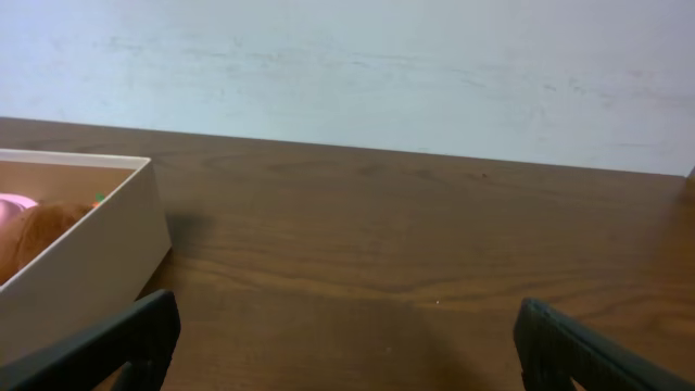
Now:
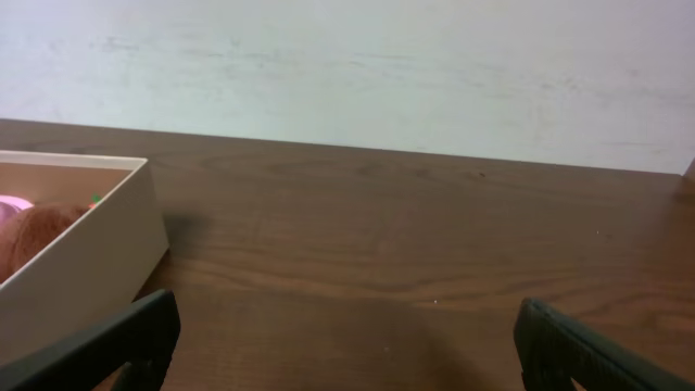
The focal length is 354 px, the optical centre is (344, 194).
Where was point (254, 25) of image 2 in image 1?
[257, 25]
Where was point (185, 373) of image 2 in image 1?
[187, 372]
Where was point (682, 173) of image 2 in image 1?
[686, 175]
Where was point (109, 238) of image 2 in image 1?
[112, 237]
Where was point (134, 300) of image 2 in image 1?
[136, 299]
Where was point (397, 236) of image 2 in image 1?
[399, 236]
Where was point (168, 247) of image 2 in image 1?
[171, 246]
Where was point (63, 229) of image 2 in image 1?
[67, 228]
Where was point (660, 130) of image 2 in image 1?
[663, 132]
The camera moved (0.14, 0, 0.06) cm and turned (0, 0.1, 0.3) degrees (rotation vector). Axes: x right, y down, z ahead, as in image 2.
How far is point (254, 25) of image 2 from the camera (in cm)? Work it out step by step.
Match in image 1: (257, 25)
Lens distortion: small
Corrected for the turn = (257, 25) rotated by (0, -0.1, -0.3) degrees = (255, 25)
Disparity in x = 255 - 254 = 1 px, too small to triangulate
Depth ~ 51.3 cm
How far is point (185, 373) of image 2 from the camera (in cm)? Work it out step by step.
Match in image 1: (187, 372)
Lens distortion: small
Corrected for the turn = (187, 372) rotated by (0, -0.1, -0.3) degrees = (187, 373)
Disparity in x = 187 - 185 = 2 px, too small to triangulate
Depth ~ 25.2 cm
